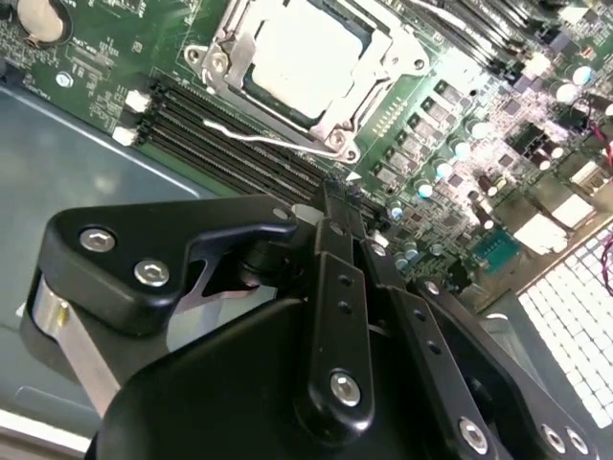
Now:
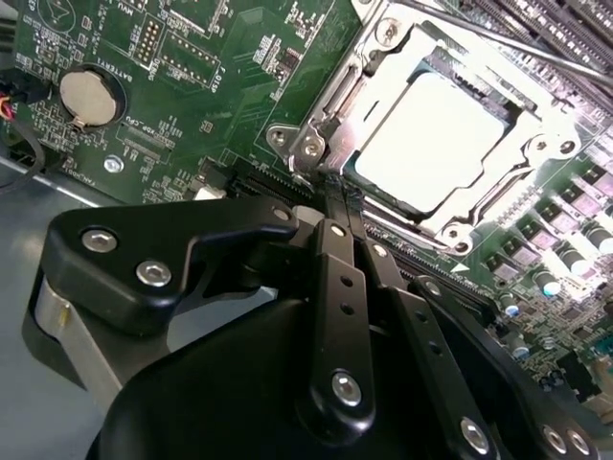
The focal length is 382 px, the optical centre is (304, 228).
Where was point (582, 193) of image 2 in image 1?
[434, 102]
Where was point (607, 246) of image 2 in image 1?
[462, 151]
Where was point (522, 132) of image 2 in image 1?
[378, 48]
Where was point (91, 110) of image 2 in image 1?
[42, 28]
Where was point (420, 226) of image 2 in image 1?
[311, 133]
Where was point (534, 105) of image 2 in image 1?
[388, 29]
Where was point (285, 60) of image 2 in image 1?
out of view
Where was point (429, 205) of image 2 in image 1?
[315, 112]
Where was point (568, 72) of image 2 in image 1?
[407, 0]
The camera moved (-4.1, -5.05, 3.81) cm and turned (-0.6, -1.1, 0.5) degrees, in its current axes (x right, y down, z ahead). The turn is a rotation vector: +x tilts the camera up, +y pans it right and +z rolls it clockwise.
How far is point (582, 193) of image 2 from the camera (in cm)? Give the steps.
In image 1: (434, 102)
Lens distortion: small
Without the rotation = (434, 102) rotated by (0.6, 1.1, -0.5) degrees = (442, 96)
Disparity in x = 442 − 582 = -140 px
Pixels from centre = 442 − 304 = 138 px
Depth = (focal length × move right − pixels from centre × move ahead) / disparity = (382 × (-4.1) − 138 × 3.81) / (-140) = (-1566.2 − 525.78) / (-140) = -2091.98 / (-140) = 14.9 cm
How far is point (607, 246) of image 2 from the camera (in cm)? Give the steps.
In image 1: (462, 151)
Lens distortion: small
Without the rotation = (462, 151) rotated by (0.6, 1.1, -0.5) degrees = (470, 145)
Disparity in x = 470 − 607 = -137 px
Pixels from centre = 470 − 304 = 166 px
Depth = (focal length × move right − pixels from centre × move ahead) / disparity = (382 × (-4.1) − 166 × 3.81) / (-137) = (-1566.2 − 632.46) / (-137) = -2198.66 / (-137) = 16.0 cm
